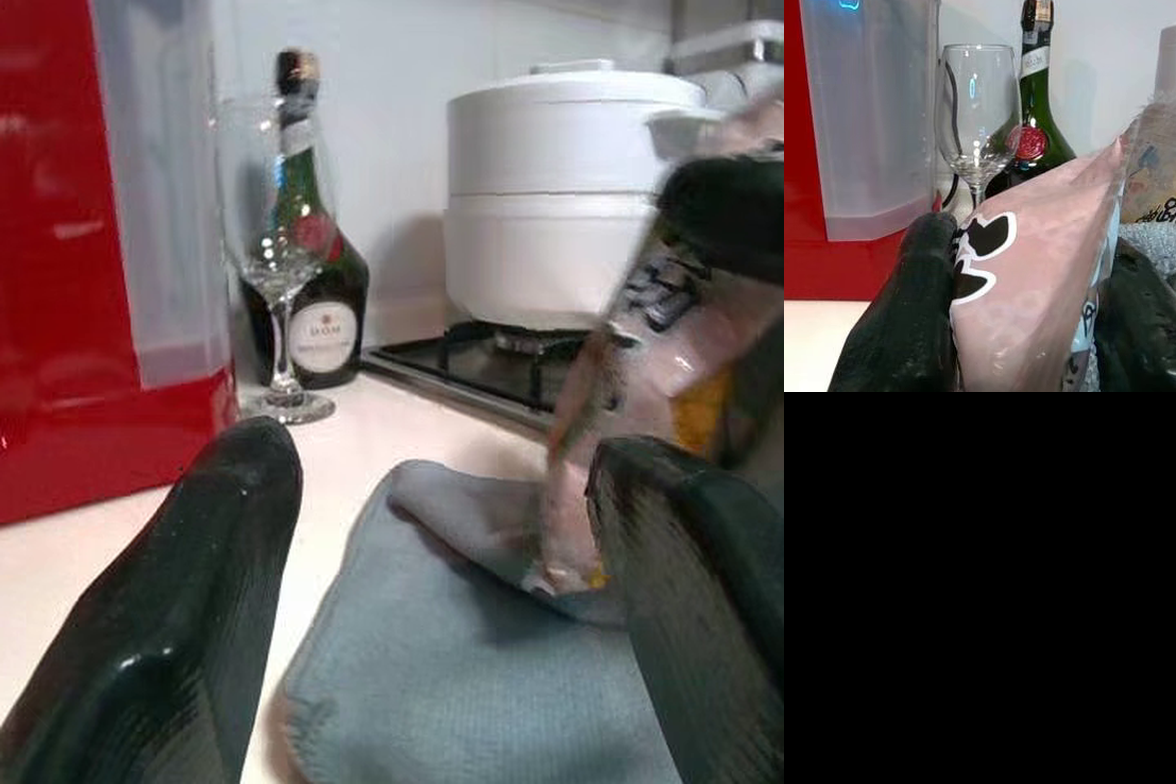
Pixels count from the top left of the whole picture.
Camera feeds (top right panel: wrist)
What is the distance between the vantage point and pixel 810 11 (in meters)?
0.283

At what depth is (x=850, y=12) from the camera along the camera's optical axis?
289 mm

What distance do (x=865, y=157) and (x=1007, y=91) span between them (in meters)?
0.144

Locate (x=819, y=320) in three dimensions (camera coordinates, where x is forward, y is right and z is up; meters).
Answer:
(0.315, -0.119, -0.092)

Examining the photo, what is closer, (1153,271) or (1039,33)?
(1153,271)

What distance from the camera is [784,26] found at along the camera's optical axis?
284 millimetres

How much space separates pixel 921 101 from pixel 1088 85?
232 millimetres

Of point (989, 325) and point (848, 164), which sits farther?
point (848, 164)

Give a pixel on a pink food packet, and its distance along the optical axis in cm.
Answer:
(1035, 299), 6.4 cm

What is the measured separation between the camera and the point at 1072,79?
0.494 m

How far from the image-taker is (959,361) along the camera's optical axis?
0.062 metres

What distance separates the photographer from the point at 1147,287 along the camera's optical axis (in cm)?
6.6

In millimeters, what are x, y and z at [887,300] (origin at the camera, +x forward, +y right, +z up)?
(66, -14, -16)

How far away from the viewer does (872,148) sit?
317mm

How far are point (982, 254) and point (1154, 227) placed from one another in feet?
0.144

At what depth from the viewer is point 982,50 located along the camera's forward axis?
1.171 ft

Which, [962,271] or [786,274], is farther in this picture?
[786,274]
